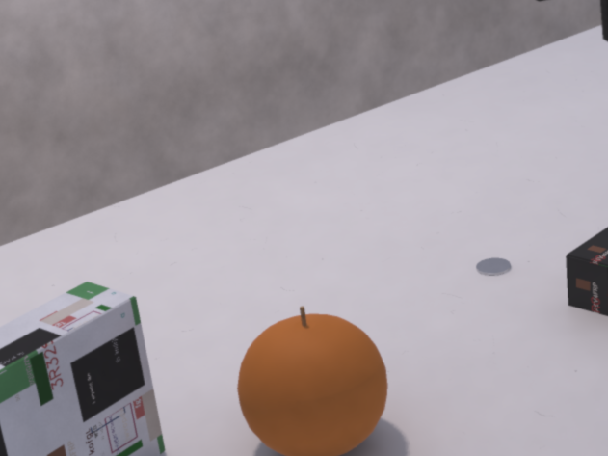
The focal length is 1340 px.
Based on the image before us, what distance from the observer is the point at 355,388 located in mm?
658

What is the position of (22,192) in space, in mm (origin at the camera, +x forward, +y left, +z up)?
(1300, 272, 34)

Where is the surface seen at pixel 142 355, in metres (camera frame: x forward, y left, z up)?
(0.690, 0.083, -0.065)

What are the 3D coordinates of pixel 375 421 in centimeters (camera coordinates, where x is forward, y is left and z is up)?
(67.5, -3.6, -9.8)

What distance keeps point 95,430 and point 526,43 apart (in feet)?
3.656

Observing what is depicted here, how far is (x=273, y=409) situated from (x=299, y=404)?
0.014 m

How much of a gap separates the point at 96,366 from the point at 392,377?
0.179 meters

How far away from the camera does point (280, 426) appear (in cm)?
65.9

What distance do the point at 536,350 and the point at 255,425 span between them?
18.6 centimetres

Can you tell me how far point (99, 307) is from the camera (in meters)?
0.672

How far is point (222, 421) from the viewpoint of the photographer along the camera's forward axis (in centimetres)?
73.7

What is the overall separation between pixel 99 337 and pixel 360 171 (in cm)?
43.1

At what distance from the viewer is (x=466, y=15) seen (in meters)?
1.595

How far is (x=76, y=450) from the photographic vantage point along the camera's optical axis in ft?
2.191

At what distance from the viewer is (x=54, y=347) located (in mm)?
645

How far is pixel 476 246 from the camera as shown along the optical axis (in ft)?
2.969

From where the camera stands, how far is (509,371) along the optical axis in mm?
749
